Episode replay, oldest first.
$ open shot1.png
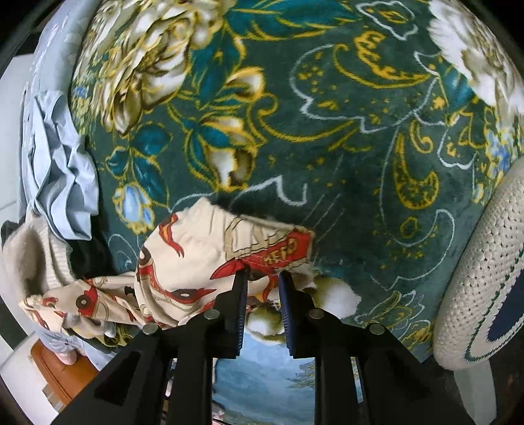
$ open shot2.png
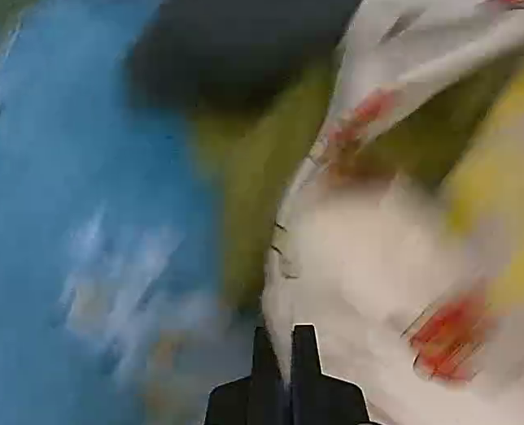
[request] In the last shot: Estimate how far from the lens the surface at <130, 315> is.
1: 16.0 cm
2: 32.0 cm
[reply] 2
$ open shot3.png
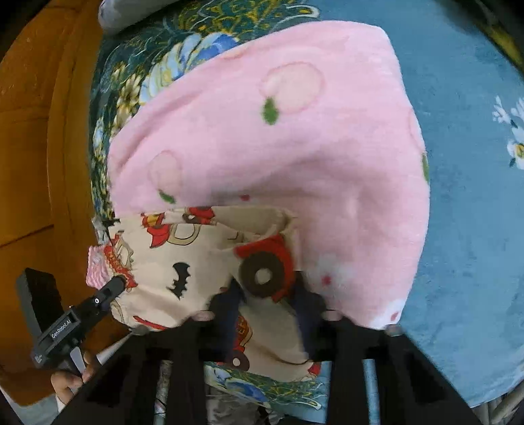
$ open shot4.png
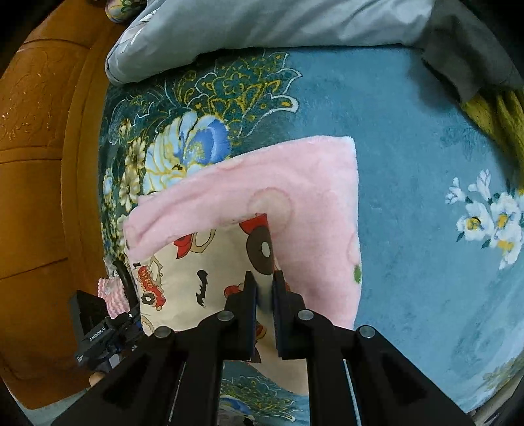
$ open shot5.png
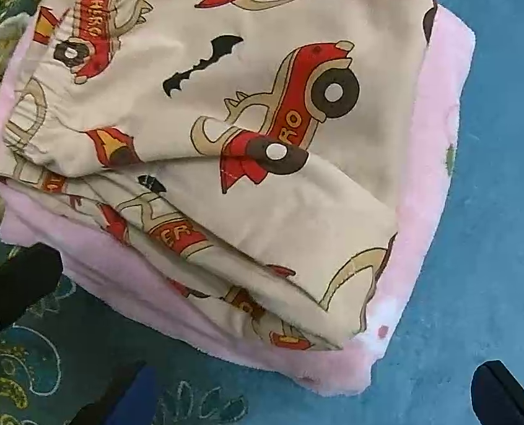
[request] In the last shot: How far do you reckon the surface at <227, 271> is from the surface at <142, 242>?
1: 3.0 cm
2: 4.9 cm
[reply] 2
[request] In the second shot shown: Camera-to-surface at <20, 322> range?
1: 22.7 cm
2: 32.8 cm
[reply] 2
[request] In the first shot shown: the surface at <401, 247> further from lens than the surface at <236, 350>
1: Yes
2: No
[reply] 1
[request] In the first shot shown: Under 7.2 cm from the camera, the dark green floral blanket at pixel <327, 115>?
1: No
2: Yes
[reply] 1
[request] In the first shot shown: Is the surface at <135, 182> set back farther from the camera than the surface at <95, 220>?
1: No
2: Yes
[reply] 1
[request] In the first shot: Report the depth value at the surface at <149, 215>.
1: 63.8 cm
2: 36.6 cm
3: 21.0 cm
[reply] 3
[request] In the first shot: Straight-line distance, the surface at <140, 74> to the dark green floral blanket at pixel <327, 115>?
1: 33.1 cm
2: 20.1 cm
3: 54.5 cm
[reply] 2
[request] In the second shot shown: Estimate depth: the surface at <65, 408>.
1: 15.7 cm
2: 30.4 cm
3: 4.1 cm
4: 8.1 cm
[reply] 2
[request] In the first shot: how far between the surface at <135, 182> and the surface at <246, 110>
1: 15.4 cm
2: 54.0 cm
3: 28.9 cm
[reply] 1
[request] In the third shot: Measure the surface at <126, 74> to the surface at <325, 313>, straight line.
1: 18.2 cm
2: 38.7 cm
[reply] 2
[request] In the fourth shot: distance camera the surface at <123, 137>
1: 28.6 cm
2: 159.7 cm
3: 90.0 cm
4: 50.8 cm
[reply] 1
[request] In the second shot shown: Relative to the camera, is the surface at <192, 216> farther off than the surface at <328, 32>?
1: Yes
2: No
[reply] 1
